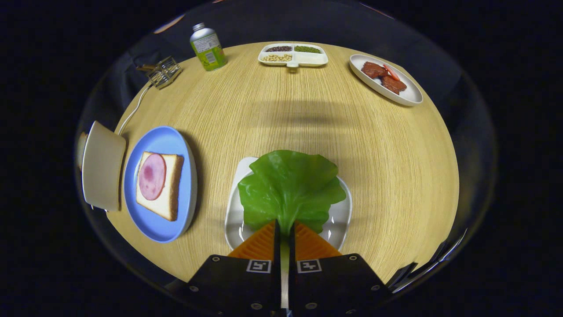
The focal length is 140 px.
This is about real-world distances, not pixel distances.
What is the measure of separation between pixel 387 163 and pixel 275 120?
179 mm

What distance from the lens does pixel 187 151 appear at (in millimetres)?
152

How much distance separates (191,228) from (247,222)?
0.104 m

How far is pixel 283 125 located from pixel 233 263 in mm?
188

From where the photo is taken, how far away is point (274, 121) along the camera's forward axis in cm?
19.8

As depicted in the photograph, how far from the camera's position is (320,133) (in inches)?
7.44

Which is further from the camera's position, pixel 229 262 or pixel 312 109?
pixel 312 109

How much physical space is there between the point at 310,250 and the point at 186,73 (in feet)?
1.766

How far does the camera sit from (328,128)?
7.49 inches

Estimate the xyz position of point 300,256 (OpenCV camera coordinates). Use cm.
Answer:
(1.0, 7.3, 8.0)

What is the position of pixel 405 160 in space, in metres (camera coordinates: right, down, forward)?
(0.190, -0.007, 0.171)

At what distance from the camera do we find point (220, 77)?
241 mm

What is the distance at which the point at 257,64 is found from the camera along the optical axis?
0.249 meters

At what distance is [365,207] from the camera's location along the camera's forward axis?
0.160 metres

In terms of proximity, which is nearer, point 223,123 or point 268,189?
point 268,189

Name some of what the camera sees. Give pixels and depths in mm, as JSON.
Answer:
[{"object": "white tray", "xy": [341, 215], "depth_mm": 152}, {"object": "greens", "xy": [288, 187], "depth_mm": 142}]

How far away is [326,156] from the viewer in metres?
0.181

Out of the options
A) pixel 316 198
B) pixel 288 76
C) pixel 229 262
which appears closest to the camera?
pixel 229 262
